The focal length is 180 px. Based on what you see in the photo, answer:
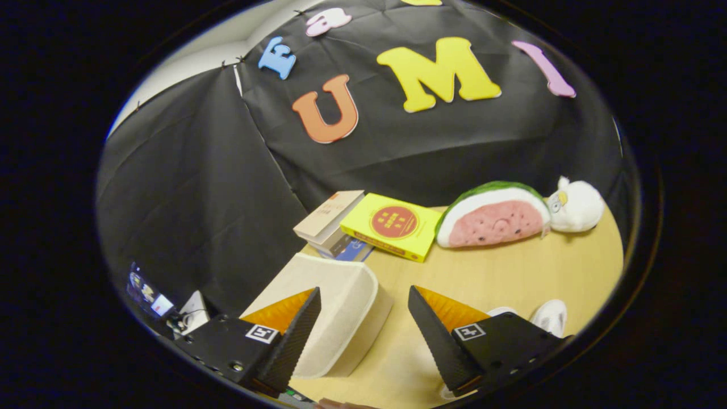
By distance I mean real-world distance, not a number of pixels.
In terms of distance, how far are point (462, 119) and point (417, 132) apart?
0.565ft

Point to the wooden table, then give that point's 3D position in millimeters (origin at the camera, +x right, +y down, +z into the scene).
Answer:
[511,272], at (301, 157, 273)

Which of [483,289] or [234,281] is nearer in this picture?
[483,289]

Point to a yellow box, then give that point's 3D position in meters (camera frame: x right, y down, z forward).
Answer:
(391, 225), at (0.060, 0.054, 0.483)

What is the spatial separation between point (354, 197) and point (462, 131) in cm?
46.7

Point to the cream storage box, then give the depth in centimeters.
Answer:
(335, 301), 21.7 centimeters

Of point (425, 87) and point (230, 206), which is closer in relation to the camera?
point (425, 87)

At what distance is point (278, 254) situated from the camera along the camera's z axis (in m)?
0.981

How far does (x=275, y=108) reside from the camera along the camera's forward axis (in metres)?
0.757

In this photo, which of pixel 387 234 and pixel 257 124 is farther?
pixel 257 124

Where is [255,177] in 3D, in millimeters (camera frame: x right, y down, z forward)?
(-654, -203, 900)

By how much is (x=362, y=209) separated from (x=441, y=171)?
333 mm

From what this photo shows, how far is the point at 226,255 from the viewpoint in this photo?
75.4 centimetres

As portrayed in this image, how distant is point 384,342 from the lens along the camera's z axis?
0.835ft

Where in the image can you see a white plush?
(576, 206)

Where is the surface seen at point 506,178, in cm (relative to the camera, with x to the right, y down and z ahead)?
(49.8, -12.4, 51.3)

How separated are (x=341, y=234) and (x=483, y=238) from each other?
0.395 metres

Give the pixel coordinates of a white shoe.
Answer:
(550, 316)

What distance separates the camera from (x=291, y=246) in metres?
1.048

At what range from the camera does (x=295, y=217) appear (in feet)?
3.523

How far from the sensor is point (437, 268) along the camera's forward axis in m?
0.384

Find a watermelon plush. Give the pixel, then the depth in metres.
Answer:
(493, 216), 0.332 metres

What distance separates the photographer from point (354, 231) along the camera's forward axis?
50.1 centimetres
